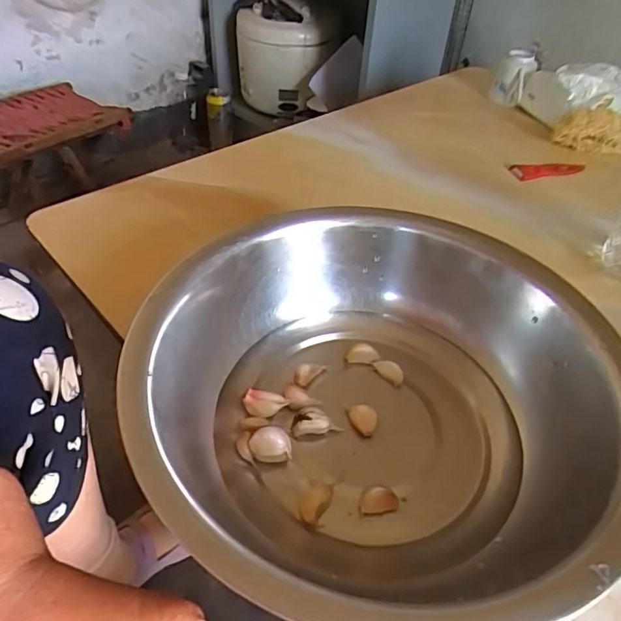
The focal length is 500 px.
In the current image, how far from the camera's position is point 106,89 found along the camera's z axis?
3.759 ft

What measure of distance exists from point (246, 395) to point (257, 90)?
1064 mm

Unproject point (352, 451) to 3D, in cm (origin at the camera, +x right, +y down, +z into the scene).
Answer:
(2.8, 9.3, 33.0)

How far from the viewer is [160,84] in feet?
3.845

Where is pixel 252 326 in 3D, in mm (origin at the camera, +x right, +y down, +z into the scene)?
(-44, 12, 380)

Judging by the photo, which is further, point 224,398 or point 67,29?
point 67,29

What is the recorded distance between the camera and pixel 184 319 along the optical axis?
0.319 m

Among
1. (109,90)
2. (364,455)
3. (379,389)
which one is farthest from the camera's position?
(109,90)

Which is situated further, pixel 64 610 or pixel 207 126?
pixel 207 126

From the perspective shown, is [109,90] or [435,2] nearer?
[435,2]

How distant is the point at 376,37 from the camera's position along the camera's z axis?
1.023 meters

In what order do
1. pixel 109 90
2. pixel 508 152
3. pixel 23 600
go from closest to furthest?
pixel 23 600, pixel 508 152, pixel 109 90

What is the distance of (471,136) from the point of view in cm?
69.1

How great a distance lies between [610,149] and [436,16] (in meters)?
0.590

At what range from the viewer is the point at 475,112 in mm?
742

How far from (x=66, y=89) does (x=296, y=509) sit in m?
1.023

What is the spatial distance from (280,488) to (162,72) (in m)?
1.149

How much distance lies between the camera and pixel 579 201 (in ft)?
1.877

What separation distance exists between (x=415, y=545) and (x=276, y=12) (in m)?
1.087

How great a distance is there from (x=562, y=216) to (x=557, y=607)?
461mm

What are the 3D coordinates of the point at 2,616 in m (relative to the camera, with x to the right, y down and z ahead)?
(-0.113, 0.112, 0.184)

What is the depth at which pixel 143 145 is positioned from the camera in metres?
1.263

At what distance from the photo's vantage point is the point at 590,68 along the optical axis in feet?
2.237
